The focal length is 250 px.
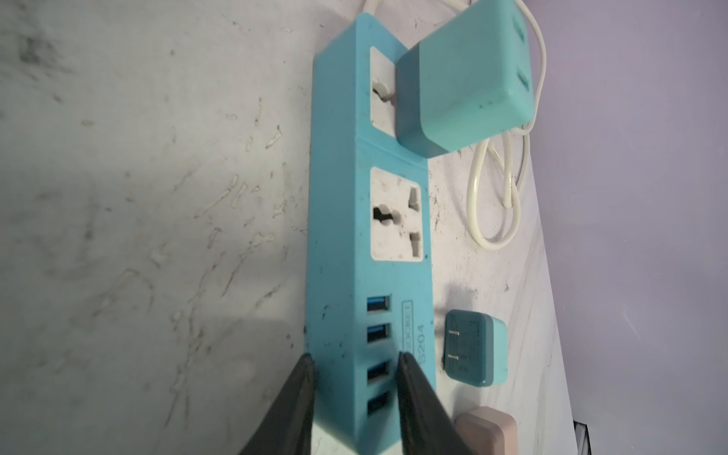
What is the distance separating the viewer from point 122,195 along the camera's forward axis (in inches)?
2.86

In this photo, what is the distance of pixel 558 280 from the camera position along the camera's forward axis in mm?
449

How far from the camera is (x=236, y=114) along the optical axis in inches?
3.80

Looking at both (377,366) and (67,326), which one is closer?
(67,326)

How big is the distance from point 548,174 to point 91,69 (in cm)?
54.6

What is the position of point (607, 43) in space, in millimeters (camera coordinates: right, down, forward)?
(372, -250, 379)

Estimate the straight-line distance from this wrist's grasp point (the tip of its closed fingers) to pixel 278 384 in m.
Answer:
0.03

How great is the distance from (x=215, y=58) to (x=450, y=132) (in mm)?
91

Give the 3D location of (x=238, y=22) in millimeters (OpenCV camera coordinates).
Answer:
(-47, -74, 101)

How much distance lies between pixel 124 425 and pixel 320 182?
0.297ft

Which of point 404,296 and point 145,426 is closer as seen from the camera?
point 145,426

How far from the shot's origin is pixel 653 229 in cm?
37.0

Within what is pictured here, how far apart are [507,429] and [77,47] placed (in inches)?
10.47

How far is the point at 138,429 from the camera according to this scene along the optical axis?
69 mm

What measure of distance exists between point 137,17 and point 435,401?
0.14 meters

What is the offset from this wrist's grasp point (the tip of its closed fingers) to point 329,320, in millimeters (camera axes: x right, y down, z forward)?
(-10, -17, 1)

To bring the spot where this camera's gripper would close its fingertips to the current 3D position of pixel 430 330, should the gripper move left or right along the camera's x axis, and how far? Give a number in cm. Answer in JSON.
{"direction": "right", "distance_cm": 3.3}

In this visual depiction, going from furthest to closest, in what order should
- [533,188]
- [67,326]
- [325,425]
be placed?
[533,188] → [325,425] → [67,326]

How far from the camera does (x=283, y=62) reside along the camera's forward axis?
113mm

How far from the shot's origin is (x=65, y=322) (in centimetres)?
6.3

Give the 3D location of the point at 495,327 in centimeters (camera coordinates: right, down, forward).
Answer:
(9.2, 6.5, 17.2)

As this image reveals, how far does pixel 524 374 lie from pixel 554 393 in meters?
0.12

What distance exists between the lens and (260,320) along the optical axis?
3.71 inches

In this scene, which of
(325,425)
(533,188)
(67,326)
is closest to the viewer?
(67,326)

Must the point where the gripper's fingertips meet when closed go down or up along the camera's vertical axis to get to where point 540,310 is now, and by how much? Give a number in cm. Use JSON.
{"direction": "down", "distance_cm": 6.0}

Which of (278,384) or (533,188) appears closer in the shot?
(278,384)

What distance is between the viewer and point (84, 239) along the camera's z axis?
67 millimetres
